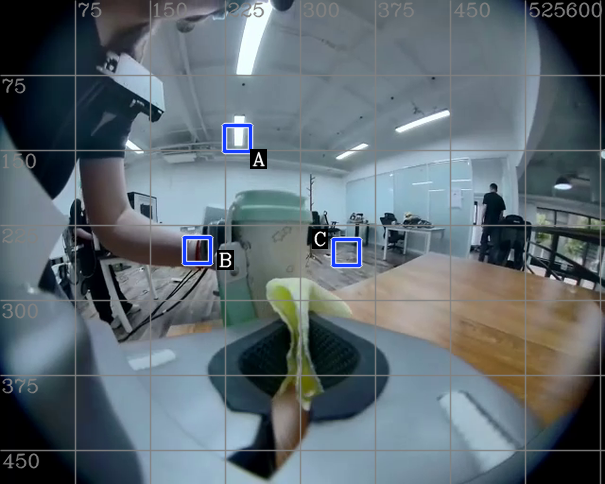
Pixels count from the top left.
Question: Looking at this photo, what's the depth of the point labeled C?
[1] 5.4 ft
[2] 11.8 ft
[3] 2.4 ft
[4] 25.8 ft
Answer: [2]

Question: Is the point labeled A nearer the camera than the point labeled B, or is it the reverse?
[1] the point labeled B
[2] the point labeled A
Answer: [1]

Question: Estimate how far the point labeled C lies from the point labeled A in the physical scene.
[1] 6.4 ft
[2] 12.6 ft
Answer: [2]

